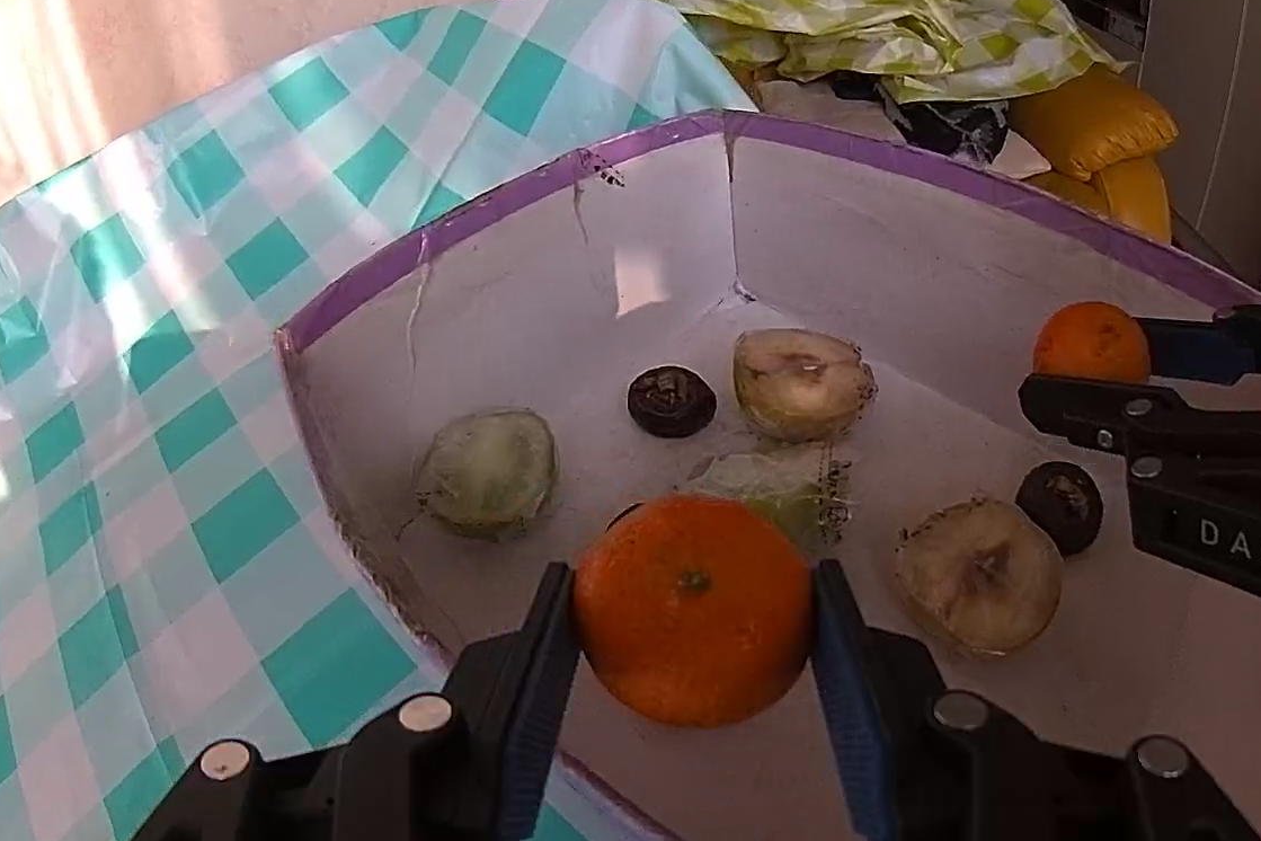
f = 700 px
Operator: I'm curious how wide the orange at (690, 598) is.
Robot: 1.5 inches.
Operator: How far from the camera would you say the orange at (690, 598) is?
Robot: 4.0 inches.
